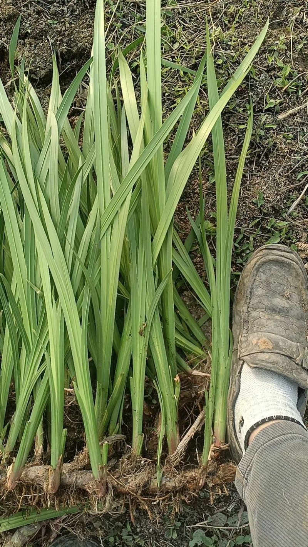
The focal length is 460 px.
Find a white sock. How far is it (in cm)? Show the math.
Location: (263, 400)
Endpoints: (235, 424), (287, 379)
Span in pixels = √((287 - 235)² + (424 - 379)²) = 69 px
Actual span ≈ 8.7 cm
Distance = focal length · actual span / span in pixels = 460 · 8.7 / 69 = 58.0 cm
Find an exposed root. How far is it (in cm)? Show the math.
Location: (186, 441)
Endpoints: (170, 464), (204, 411)
Span in pixels = √((204 - 170)² + (464 - 411)²) = 63 px
Actual span ≈ 7.7 cm
Distance = focal length · actual span / span in pixels = 460 · 7.7 / 63 = 56.2 cm
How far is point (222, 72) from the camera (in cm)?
65.7
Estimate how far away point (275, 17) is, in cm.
66.1
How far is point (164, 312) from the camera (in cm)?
55.3
